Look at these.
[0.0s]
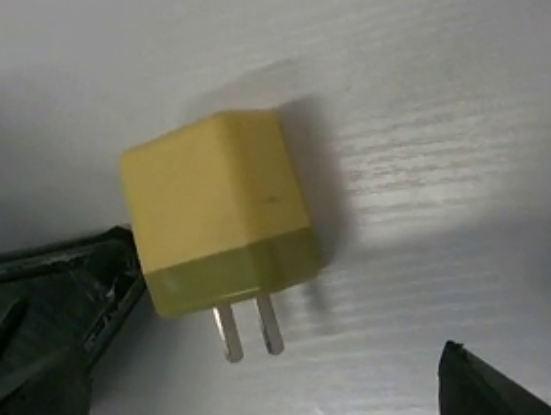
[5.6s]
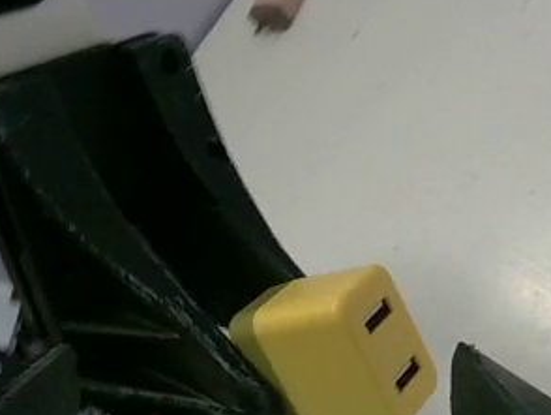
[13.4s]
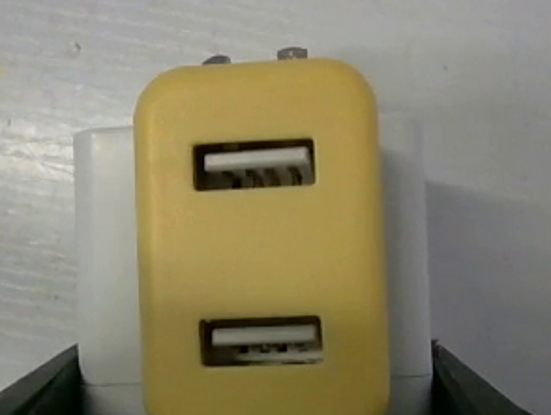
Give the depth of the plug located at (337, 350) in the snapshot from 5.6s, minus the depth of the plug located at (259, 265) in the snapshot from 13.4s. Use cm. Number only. 7.8
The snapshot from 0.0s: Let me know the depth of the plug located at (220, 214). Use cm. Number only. 17.5
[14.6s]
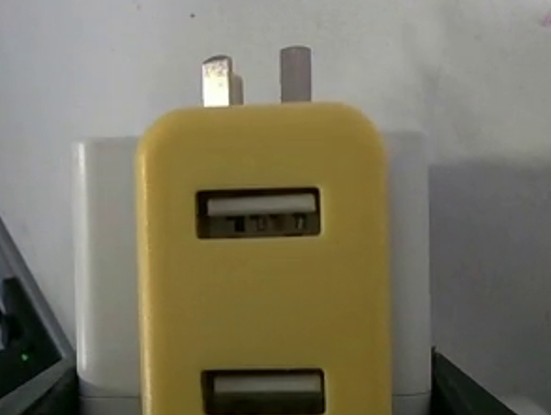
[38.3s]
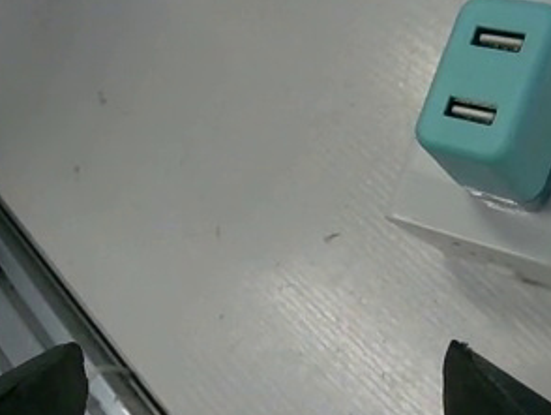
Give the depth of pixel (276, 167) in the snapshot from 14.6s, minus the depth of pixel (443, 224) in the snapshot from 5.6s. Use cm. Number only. -42.7
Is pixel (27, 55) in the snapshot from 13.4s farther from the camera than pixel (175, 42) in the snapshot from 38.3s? No
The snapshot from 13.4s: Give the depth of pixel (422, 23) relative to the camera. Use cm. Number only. 17.8
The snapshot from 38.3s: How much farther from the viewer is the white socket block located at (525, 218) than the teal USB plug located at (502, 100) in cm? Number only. 3.5
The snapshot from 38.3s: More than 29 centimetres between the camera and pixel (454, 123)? No
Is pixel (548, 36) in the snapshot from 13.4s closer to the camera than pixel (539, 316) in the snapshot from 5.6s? Yes
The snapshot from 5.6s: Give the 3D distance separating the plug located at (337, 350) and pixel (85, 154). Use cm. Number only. 9.6
